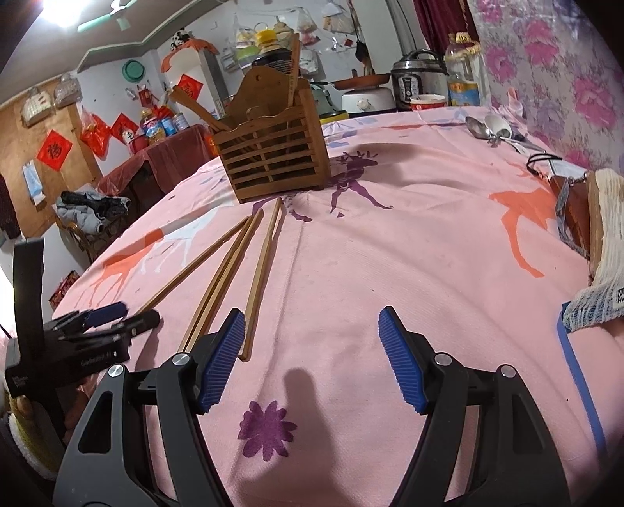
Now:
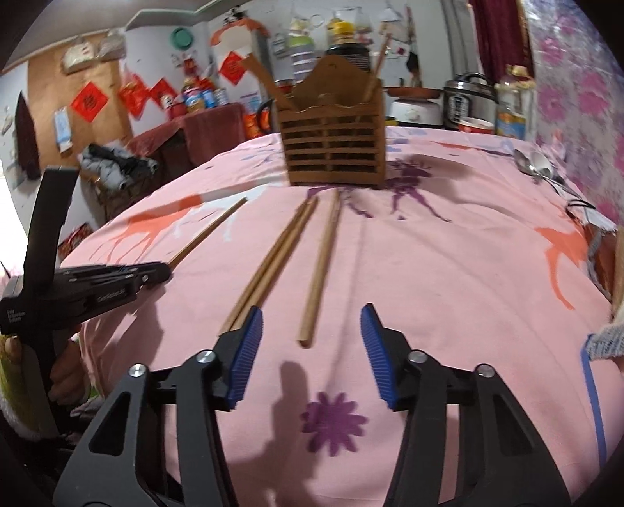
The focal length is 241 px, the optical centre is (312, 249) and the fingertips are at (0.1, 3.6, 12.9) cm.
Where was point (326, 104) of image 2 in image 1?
[253, 118]
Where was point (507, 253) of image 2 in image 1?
[456, 229]
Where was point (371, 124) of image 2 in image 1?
[301, 127]
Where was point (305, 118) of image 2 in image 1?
[239, 135]
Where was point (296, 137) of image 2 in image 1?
[235, 155]
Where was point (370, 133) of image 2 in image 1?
[302, 136]
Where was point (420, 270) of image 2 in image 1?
[354, 267]
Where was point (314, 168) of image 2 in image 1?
[257, 182]
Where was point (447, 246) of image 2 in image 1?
[386, 235]
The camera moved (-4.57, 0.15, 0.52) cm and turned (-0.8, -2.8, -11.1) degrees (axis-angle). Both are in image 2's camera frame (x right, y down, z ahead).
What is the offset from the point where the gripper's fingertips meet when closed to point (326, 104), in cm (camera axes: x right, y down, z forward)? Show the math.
Same point in image 1: (253, 118)
Lens distortion: too large to triangulate
Depth ≈ 27.4 cm
Right of the camera ≈ 1.8 cm
Down from the camera ≈ -19.1 cm
From the fingertips = (right, down, depth) - fingertips = (1.8, -19.1, 27.4) - (0.1, 3.6, 12.9) = (1.7, -22.7, 14.5) cm
Between the fingers? no
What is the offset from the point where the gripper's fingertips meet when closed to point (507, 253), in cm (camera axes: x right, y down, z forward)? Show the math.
Same point in image 1: (456, 229)
Lens distortion: too large to triangulate
Depth ≈ 16.2 cm
Right of the camera ≈ 17.4 cm
Down from the camera ≈ 0.4 cm
From the fingertips = (right, down, depth) - fingertips = (17.4, 0.4, 16.2) - (0.1, 3.6, 12.9) = (17.3, -3.2, 3.3) cm
Between the fingers? no
